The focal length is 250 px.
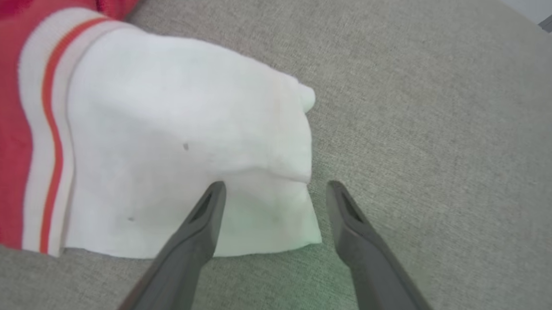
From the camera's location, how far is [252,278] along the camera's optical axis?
0.124 meters

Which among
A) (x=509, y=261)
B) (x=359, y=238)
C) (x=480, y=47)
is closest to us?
(x=359, y=238)

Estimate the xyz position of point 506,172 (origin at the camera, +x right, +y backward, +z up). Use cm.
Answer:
(15.7, -16.9, -1.2)

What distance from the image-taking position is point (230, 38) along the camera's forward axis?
5.59 inches

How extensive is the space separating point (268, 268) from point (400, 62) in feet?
0.504

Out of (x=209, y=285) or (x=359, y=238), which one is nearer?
(x=359, y=238)

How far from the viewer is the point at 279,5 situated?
155mm

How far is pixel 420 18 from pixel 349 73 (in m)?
0.087

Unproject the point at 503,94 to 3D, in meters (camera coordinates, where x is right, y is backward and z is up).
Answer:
(0.174, -0.186, 0.046)

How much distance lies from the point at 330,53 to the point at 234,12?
6.4 cm

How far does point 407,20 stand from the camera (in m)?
0.179

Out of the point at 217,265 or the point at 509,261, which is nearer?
the point at 217,265

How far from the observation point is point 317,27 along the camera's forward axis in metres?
0.157

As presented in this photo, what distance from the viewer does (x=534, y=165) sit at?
0.585 feet

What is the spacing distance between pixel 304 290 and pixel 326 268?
0.016 metres

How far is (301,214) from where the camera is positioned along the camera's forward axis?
0.120 metres

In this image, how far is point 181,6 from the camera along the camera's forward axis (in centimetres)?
14.1

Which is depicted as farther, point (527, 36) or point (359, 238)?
point (527, 36)

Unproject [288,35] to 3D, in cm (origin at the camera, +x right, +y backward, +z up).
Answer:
(0.8, -15.1, 7.4)

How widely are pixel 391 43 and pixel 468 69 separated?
66 mm

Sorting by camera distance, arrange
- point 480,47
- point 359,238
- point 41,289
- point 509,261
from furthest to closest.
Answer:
point 480,47
point 509,261
point 41,289
point 359,238

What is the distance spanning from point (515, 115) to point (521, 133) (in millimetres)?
14

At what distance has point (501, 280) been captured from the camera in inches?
5.94
